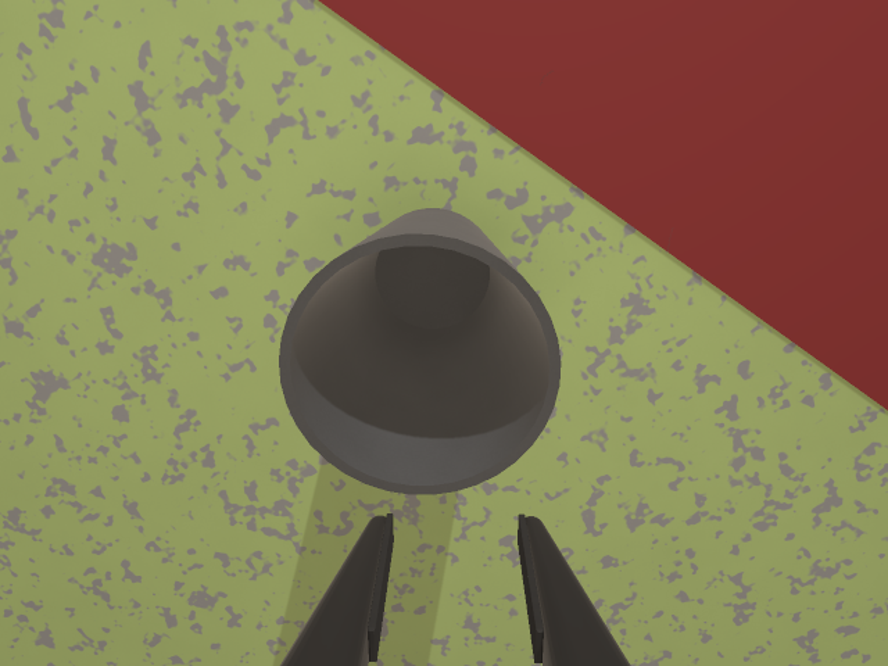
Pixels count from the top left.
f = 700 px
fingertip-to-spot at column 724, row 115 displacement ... 0.100 m to the right, 0.064 m up, 0.170 m forward.
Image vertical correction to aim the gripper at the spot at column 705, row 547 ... Down.
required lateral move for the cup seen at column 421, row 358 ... Left.
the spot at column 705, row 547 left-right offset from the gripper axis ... 0.117 m to the right.
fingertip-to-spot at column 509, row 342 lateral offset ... 0.018 m to the right.
